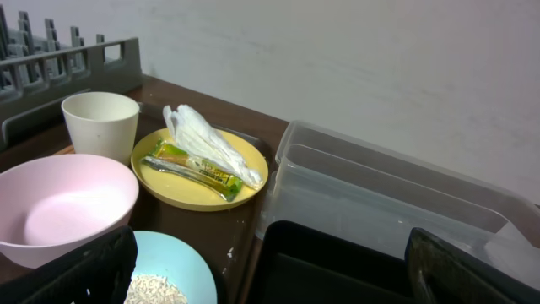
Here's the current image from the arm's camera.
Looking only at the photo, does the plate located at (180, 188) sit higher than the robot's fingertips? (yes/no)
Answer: Yes.
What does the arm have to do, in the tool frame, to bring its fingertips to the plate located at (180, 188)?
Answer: The gripper should go 11.3 centimeters left, 11.9 centimeters down and 22.7 centimeters forward.
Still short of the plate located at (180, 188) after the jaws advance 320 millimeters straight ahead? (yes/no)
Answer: No.
